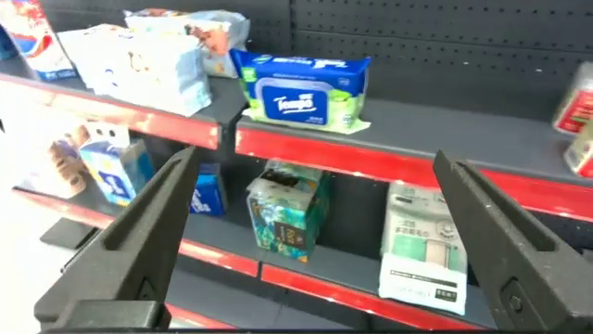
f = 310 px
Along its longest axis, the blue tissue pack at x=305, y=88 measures 16.8 centimetres.
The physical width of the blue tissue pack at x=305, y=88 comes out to 9.5 centimetres.
